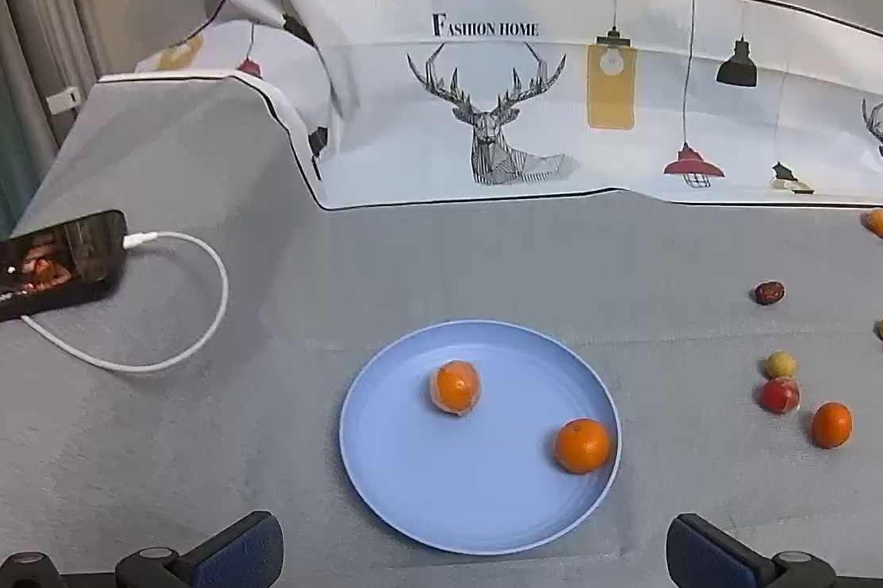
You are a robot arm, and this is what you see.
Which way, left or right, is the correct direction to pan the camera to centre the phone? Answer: left
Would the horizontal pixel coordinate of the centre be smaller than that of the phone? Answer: no
